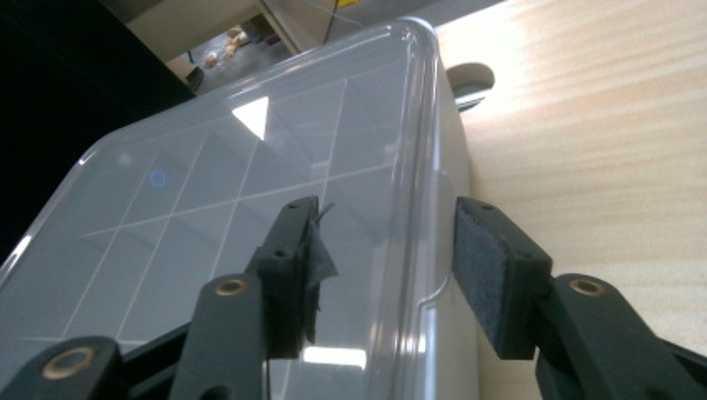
nearest to cam (the spot at pixel (135, 87)|the spot at pixel (504, 50)): spot at pixel (504, 50)
measured distance the spot at pixel (504, 50) to the spot at pixel (277, 279) (mm): 249
depth of the spot at pixel (654, 24) (mm): 208
more remote of the spot at pixel (294, 342) and the spot at pixel (506, 114): spot at pixel (506, 114)
